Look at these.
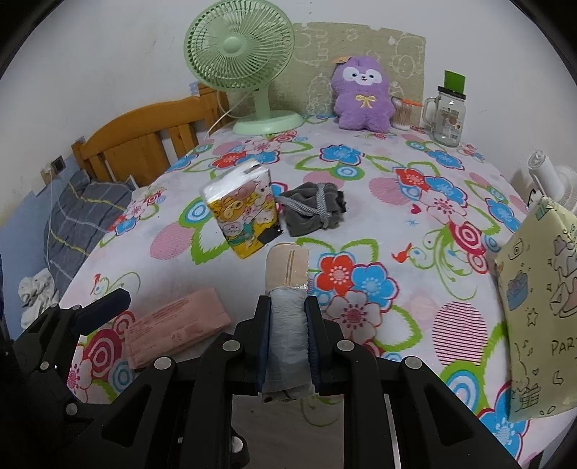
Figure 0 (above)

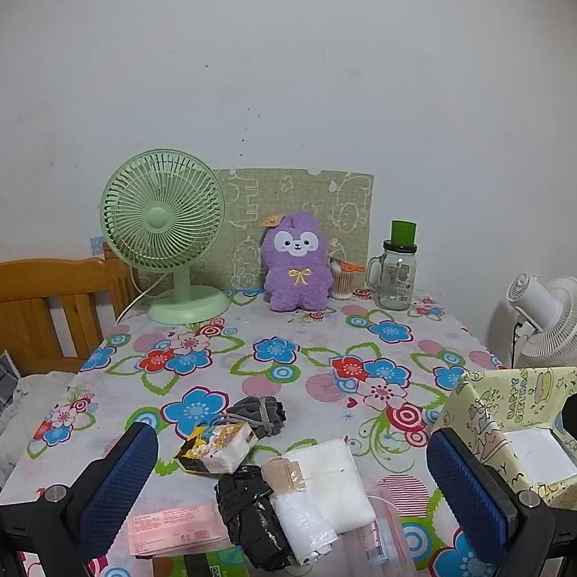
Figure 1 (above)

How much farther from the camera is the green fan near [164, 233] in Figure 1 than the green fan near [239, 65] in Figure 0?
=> 18.0 centimeters
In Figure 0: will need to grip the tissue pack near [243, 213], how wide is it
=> ~4.7 centimeters
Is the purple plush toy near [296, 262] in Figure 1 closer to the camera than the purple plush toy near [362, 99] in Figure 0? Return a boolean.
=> false
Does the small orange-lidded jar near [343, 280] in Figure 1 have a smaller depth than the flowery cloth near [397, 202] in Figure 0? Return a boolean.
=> false
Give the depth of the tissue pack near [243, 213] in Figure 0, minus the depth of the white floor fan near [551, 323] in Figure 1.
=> -49.9 centimeters
